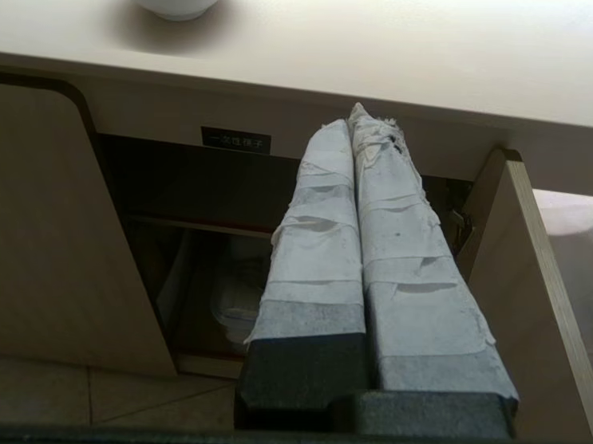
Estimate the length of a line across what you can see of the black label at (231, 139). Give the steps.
Physical size ≈ 6.6 cm
Edge pixels: (202, 135), (270, 145)
Size in pixels = √((270 − 202)² + (145 − 135)²) = 69 px
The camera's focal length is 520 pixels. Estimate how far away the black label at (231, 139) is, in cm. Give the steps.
Distance from the camera = focal length × physical size / size in pixels = 520 × 6.6 / 69 = 49.7 cm
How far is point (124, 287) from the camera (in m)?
0.767
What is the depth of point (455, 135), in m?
0.450
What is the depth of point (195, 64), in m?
0.437
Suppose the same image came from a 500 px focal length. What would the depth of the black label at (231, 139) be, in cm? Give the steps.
Distance from the camera = focal length × physical size / size in pixels = 500 × 6.6 / 69 = 47.8 cm
